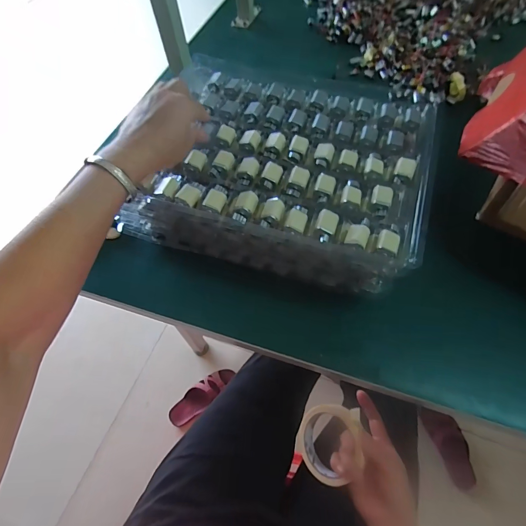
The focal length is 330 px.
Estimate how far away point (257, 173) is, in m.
0.383
